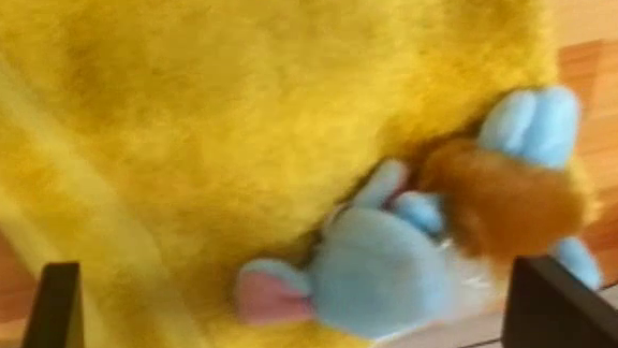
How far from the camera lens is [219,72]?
0.728 ft

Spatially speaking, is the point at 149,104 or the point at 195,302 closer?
the point at 149,104

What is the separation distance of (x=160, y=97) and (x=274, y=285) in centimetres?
6.5

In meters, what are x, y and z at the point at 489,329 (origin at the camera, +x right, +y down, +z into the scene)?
(0.069, 0.061, 0.325)

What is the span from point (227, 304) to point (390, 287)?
2.26 inches

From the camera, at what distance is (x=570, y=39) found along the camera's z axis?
0.890 feet

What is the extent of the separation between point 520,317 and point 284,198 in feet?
0.299

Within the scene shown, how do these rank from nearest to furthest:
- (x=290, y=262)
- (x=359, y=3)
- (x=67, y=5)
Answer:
(x=67, y=5) < (x=359, y=3) < (x=290, y=262)

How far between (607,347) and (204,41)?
0.418 ft

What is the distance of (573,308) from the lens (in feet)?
0.496

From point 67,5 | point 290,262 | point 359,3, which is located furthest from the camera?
point 290,262

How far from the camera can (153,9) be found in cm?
21.1

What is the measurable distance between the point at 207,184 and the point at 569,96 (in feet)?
0.352

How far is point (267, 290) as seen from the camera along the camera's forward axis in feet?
0.771

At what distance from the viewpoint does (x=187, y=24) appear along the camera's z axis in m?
0.215

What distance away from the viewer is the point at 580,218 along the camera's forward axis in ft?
0.803

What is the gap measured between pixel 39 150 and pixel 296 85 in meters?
0.077

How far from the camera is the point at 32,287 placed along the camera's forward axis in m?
0.254

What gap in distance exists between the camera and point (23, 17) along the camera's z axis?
20.3 centimetres

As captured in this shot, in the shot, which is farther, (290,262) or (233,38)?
(290,262)

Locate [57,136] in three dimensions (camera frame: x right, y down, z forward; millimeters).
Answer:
(-73, -11, 221)

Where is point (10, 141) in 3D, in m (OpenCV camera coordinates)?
(-0.087, -0.010, 0.219)

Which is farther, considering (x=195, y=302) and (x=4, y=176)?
(x=195, y=302)
